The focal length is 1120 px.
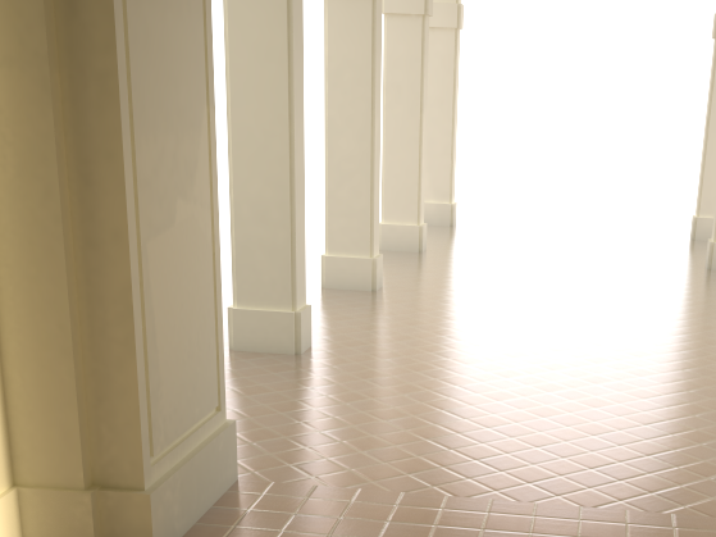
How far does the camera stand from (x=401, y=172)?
18693mm

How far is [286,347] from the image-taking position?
37.3 ft

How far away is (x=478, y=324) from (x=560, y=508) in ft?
19.6

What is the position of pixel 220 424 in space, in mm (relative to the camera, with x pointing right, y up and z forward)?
(-903, -1021, 7446)

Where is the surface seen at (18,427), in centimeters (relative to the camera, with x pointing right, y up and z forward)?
(-182, -86, 619)

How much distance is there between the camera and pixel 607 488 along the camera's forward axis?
7.52 m

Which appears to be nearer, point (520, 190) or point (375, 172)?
point (375, 172)

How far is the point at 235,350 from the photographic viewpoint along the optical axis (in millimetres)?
11499

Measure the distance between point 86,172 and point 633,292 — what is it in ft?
35.5

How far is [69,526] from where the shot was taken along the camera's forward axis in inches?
243

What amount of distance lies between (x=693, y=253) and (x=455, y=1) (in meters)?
6.43

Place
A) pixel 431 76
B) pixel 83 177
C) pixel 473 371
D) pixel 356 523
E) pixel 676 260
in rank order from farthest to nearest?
pixel 431 76 > pixel 676 260 > pixel 473 371 > pixel 356 523 > pixel 83 177

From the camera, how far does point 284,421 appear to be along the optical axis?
9.06m

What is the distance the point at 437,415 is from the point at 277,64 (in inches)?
147

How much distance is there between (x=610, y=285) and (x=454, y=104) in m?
7.18

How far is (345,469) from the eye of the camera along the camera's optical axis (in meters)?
7.88

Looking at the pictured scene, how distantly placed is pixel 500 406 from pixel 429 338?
273 centimetres

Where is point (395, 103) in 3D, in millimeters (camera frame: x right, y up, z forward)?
(616, 2528, 18569)

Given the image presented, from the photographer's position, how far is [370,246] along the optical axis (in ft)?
49.4

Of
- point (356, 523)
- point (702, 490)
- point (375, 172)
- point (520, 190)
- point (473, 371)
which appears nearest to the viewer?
point (356, 523)

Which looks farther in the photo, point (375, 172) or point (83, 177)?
point (375, 172)

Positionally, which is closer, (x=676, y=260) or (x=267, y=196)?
(x=267, y=196)

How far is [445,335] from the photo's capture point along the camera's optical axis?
12451 mm
